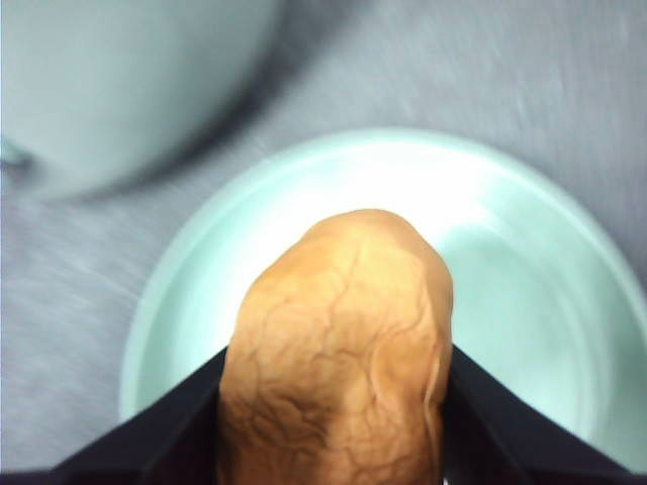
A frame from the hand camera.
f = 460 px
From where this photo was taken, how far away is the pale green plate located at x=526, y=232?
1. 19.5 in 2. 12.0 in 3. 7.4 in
3. 7.4 in
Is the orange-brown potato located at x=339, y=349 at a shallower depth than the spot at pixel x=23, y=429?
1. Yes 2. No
1. Yes
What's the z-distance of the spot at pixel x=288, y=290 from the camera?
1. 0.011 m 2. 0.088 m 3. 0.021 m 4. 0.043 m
2. 0.088 m
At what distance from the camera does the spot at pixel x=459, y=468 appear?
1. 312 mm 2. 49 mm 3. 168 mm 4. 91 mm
4. 91 mm
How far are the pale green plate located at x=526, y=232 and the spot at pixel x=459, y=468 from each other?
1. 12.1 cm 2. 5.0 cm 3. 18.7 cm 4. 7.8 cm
1. 12.1 cm
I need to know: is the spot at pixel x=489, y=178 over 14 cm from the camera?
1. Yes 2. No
1. Yes
